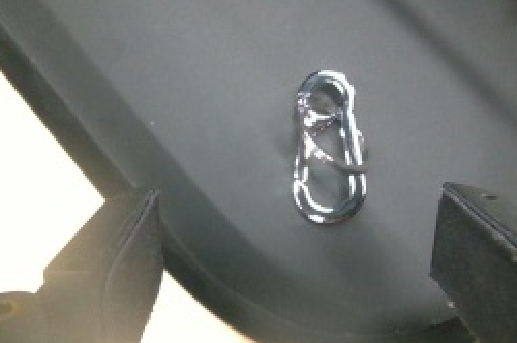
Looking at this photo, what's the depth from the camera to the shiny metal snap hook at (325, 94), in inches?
6.0
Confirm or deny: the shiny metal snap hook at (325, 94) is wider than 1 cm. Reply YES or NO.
YES
